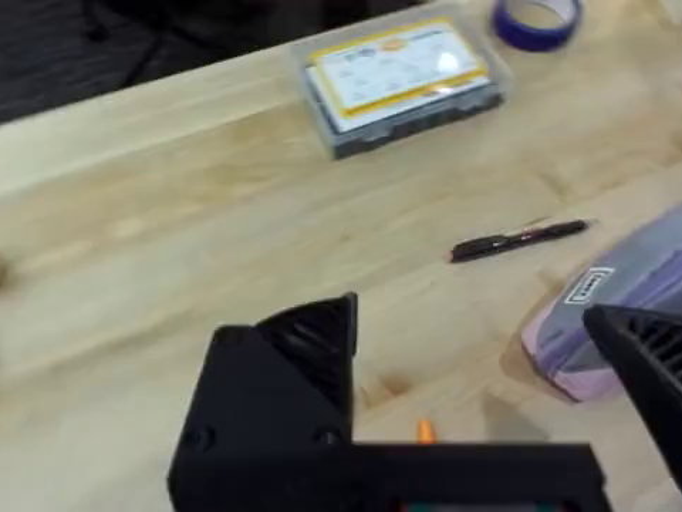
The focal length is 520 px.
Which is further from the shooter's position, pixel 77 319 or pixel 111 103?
pixel 111 103

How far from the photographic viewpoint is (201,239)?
0.460 metres

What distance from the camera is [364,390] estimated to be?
1.312 ft

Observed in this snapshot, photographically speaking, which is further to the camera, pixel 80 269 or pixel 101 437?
pixel 80 269

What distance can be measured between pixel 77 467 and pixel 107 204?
22.3 centimetres

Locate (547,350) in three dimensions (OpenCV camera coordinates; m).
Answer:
(0.155, 0.071, 0.381)

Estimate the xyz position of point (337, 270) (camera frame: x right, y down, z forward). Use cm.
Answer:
(-0.3, 1.3, 44.4)

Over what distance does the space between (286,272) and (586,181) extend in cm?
29.0

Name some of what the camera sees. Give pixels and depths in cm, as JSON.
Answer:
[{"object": "bag", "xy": [675, 278], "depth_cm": 33.4}, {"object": "black pen", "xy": [519, 238], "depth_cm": 44.7}]

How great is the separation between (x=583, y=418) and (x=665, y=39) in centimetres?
43.1

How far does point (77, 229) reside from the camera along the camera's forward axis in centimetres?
46.8

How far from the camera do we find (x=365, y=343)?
0.416 metres

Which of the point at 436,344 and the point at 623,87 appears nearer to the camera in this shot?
the point at 436,344

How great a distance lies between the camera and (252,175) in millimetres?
487

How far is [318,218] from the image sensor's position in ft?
1.530

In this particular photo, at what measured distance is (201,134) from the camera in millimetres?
509

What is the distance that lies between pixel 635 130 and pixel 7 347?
59.6 cm

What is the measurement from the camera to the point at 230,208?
18.62 inches
